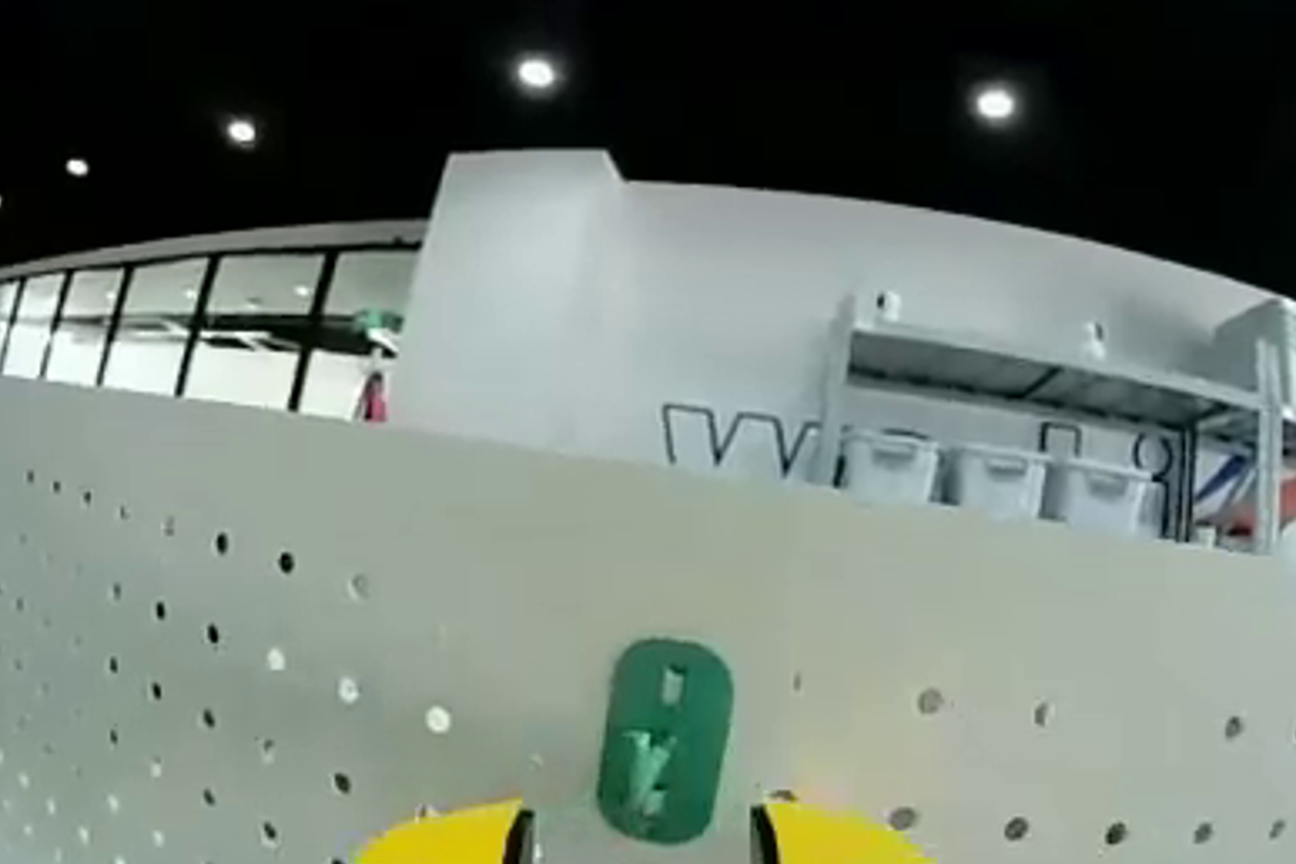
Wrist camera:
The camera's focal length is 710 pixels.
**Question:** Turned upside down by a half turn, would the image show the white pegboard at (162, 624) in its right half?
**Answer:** yes

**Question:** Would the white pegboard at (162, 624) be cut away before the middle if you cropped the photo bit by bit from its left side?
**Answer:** yes

